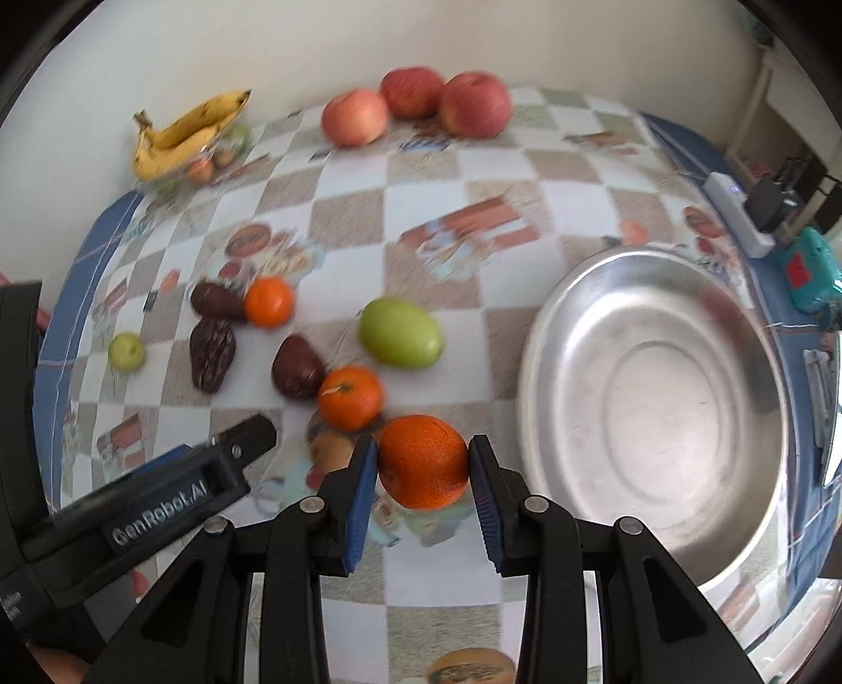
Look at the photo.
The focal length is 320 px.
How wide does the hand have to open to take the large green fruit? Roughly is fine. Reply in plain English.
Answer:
In reality, the large green fruit is 5 cm wide.
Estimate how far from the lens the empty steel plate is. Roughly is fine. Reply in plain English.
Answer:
From where the picture was taken, the empty steel plate is about 16 cm away.
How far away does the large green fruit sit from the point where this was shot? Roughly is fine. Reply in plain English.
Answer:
As far as I can tell, the large green fruit is 16 cm from the camera.
